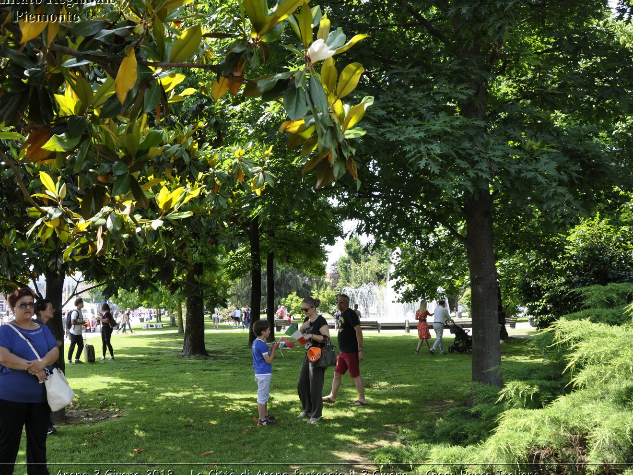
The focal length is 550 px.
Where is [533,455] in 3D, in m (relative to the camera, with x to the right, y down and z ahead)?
(1.64, 1.65, 4.22)

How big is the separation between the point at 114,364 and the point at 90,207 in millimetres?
15701

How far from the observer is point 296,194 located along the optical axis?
7.81 m

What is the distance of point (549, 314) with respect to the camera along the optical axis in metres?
14.9

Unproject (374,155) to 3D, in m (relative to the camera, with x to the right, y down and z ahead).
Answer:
(0.77, -1.09, 7.28)

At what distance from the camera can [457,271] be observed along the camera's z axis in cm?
2148

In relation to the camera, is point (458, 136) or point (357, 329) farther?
point (357, 329)

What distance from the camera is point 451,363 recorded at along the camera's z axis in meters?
15.6

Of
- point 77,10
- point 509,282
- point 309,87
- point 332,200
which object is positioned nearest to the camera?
point 309,87

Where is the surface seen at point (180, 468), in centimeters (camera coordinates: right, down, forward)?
(-152, 257, 607)

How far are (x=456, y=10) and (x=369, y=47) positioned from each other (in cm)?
169

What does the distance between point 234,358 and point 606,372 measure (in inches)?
617

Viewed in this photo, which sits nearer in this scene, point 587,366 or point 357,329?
point 587,366

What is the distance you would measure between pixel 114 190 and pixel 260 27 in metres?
0.94

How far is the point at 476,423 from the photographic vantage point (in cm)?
569

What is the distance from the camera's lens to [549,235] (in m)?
11.1

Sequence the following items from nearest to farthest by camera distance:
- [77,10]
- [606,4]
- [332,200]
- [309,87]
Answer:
[309,87]
[77,10]
[606,4]
[332,200]

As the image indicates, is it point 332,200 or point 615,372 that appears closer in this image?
point 615,372

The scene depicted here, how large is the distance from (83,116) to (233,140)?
9144mm

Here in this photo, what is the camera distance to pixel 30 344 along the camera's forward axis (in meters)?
5.02

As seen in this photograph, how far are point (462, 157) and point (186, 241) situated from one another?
11.7 feet

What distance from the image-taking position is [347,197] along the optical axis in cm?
963

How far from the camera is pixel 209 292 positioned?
9.08 m
